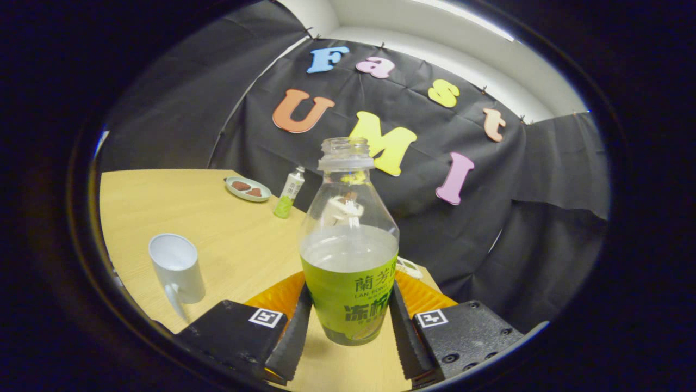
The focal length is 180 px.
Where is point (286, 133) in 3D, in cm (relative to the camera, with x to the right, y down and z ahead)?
(-35.4, -40.2, 82.4)

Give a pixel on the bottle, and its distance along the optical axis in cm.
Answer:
(349,245), 8.9 cm

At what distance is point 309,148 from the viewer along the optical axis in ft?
2.72

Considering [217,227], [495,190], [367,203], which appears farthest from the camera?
[495,190]

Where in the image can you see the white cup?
(176, 267)

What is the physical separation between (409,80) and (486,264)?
4.244 ft

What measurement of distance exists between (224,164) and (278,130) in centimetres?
43.7

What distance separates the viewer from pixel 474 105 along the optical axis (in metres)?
0.73

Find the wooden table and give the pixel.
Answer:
(217, 234)

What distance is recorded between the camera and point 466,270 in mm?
764

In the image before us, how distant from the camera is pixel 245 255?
1.060ft

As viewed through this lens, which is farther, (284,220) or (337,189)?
(284,220)

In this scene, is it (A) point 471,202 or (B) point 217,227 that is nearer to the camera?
(B) point 217,227

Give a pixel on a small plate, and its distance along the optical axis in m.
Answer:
[247,188], 0.675 m

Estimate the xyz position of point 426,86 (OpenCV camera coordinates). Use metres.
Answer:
(0.436, -0.768, 0.749)

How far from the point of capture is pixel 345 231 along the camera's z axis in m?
0.09

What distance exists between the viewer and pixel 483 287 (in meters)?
0.61

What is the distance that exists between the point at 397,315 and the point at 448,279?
983 millimetres

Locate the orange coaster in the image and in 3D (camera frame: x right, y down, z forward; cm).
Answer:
(280, 296), at (-4.9, 7.5, 9.3)

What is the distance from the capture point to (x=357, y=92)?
78.9 cm

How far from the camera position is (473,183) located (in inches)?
29.95

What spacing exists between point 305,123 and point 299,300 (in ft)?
3.04
